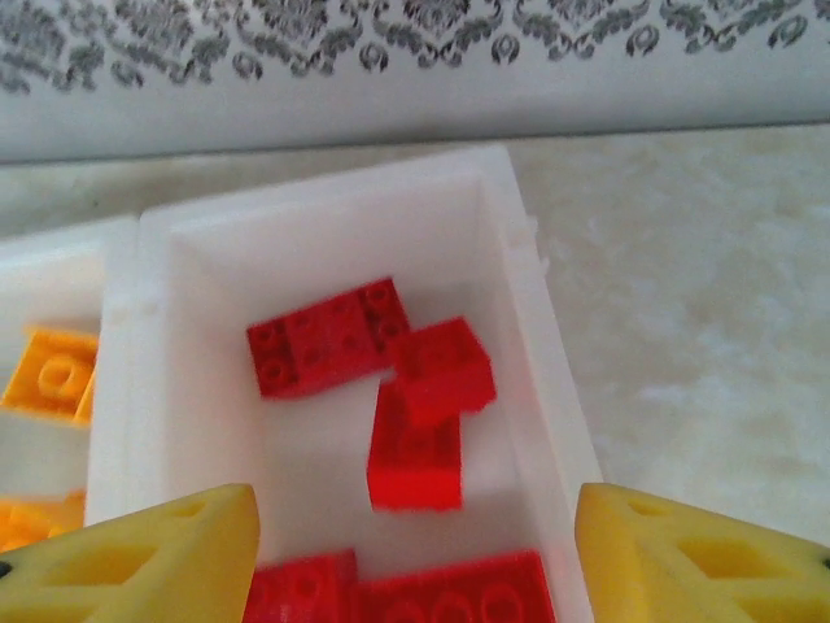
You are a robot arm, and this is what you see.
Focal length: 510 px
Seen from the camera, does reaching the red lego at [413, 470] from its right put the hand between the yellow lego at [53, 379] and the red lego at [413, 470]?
No.

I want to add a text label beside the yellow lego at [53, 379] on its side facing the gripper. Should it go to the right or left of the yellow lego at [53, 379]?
Right.

